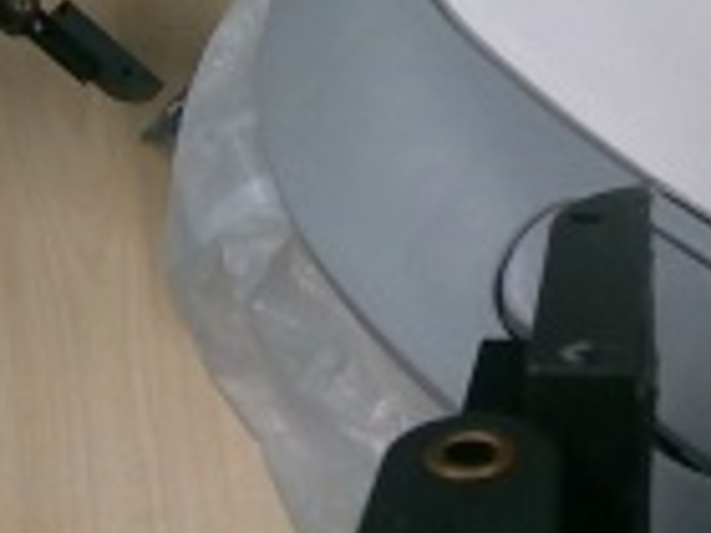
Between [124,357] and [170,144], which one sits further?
[170,144]

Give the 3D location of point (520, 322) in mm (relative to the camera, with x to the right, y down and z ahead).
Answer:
(20, 7, 132)

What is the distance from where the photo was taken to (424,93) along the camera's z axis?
0.485ft

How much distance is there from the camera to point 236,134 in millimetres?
162

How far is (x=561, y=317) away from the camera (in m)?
0.080

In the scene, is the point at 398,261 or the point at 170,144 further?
the point at 170,144

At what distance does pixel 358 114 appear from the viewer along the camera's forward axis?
5.91 inches

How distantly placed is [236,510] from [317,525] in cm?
21.8

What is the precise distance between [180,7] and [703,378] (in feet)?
1.420

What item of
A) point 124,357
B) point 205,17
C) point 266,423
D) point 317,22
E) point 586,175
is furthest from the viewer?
point 205,17

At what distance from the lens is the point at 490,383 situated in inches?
3.40

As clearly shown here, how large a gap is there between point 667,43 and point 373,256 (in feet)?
0.163

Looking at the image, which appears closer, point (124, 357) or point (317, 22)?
point (317, 22)

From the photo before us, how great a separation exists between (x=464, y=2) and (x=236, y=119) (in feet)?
0.119

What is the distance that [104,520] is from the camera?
1.312 ft

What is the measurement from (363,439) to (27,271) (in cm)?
31.8

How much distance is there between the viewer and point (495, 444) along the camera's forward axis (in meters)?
0.071

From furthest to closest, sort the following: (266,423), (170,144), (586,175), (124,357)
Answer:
1. (170,144)
2. (124,357)
3. (266,423)
4. (586,175)

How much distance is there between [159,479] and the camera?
403 millimetres

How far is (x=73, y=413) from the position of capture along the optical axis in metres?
0.422

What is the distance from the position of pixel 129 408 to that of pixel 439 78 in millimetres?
294

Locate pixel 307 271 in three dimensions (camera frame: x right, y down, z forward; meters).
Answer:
(-0.006, 0.001, 0.159)

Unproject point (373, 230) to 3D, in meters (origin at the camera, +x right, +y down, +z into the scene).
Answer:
(0.003, -0.005, 0.143)
